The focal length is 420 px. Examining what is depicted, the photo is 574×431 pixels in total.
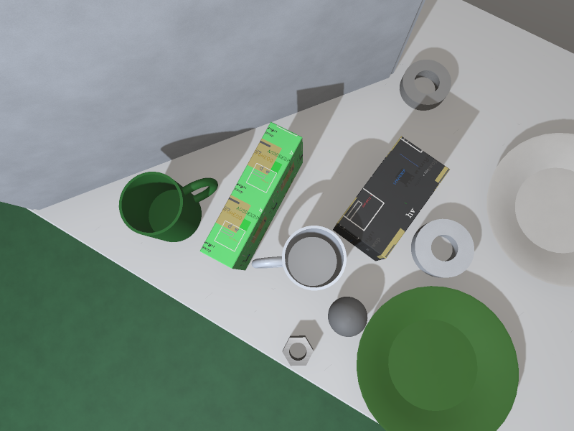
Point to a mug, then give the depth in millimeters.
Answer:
(310,258), 527 millimeters

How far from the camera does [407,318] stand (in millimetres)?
509

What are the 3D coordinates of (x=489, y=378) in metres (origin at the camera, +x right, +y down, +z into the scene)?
(0.237, 0.191, 0.493)

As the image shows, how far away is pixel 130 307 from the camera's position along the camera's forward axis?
1437mm

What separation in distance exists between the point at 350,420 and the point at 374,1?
4.272 ft

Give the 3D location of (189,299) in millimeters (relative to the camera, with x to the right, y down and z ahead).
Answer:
(-123, 105, 530)

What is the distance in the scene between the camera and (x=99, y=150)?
0.457 m

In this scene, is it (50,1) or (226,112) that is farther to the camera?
(226,112)

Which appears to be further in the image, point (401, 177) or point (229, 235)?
point (401, 177)

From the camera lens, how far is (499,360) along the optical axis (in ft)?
1.612

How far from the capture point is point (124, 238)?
21.43 inches

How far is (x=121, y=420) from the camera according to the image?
4.539 feet

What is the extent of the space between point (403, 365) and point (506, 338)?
0.399ft

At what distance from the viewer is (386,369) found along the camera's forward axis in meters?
0.503

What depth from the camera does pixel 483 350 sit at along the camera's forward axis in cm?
49.9

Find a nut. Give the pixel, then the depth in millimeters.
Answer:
[298, 360], 500 millimeters

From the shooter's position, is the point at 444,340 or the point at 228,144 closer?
the point at 444,340

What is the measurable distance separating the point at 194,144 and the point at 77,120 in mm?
168

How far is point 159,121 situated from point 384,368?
0.381 meters
